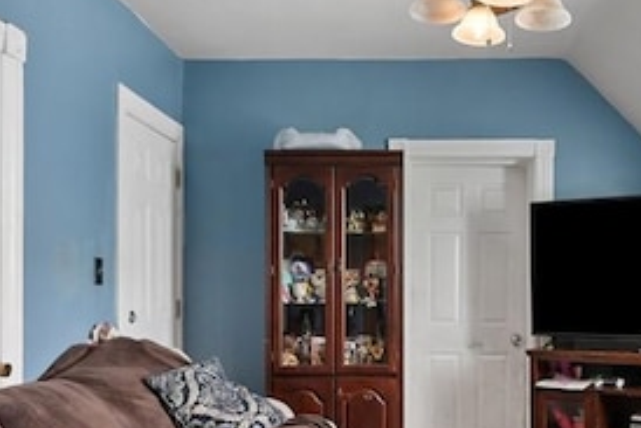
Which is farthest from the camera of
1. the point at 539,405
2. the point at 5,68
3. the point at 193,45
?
the point at 193,45

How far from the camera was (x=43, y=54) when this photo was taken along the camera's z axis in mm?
3048

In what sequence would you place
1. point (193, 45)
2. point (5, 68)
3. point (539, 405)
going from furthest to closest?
point (193, 45), point (539, 405), point (5, 68)

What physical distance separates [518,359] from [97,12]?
2907mm

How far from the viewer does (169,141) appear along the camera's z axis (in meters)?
4.36

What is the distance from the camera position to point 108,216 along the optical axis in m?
3.52

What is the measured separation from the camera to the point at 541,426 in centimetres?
371

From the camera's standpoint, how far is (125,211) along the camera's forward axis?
3.69 m

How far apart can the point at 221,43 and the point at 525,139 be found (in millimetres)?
1842

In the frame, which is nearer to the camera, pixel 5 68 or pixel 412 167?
pixel 5 68

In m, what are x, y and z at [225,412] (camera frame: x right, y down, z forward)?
(-0.37, 0.82, 2.96)

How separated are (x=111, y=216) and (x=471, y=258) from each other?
2.08 meters

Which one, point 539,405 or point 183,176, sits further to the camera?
point 183,176

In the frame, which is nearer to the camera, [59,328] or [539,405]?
[59,328]

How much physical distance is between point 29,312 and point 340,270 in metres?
1.67

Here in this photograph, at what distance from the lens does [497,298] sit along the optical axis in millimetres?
4304

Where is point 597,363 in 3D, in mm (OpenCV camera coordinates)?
(1533, 825, 3733)

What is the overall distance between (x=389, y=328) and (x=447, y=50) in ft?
5.43

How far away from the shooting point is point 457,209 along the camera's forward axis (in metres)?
4.40

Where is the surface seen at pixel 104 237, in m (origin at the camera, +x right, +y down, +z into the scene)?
(-0.96, 0.12, 3.47)

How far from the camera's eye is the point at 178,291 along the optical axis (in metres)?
4.42

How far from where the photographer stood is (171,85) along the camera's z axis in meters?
4.47

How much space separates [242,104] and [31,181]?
6.14 ft
